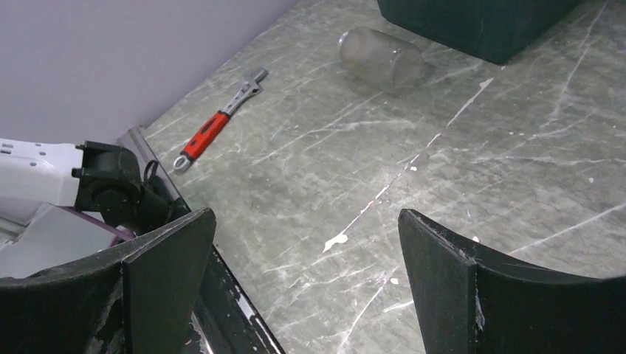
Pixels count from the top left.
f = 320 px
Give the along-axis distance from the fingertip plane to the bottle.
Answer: 33.0 cm.
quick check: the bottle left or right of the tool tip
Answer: Right.
